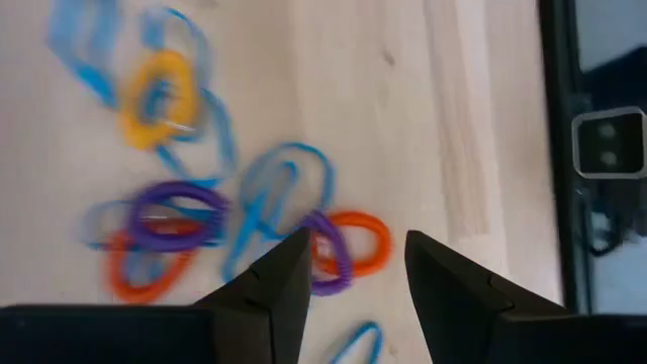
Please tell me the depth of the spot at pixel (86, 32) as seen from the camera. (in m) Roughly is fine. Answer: Approx. 0.18 m.
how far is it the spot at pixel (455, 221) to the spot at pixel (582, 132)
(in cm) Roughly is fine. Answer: Approx. 12 cm.
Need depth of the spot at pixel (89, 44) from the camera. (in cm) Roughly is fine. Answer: Approx. 18 cm.
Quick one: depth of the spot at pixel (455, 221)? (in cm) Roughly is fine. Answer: Approx. 24 cm.
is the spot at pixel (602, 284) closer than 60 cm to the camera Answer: Yes.
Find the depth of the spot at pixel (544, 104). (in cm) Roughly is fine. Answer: Approx. 26 cm.
